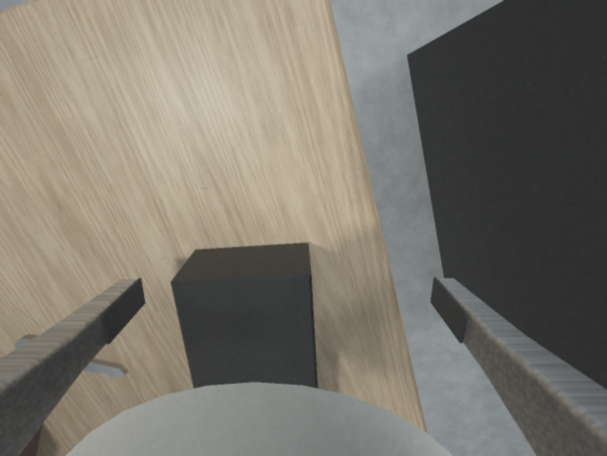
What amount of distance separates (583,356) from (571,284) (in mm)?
136

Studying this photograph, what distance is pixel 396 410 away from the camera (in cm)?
18.2

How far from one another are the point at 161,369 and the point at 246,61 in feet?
0.507

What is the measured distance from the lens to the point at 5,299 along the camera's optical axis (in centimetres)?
15.4

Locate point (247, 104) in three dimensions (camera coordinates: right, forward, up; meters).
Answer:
(-0.022, 0.128, 0.049)

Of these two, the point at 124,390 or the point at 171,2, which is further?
the point at 124,390

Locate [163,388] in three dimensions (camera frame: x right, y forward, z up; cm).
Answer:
(-7.5, 17.3, -8.6)

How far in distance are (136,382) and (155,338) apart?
31mm

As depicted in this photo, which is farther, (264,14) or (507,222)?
(507,222)

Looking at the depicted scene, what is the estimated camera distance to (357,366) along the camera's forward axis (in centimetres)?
17.1

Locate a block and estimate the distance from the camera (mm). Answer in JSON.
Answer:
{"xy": [248, 315], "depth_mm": 121}

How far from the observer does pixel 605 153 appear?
1.350 ft

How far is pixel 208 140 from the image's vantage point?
13.2 cm

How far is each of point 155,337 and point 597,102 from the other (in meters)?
0.548

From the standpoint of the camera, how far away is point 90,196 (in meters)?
0.138

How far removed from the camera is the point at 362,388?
176mm

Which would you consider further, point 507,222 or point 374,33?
point 374,33

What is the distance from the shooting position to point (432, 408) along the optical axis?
1.413 metres
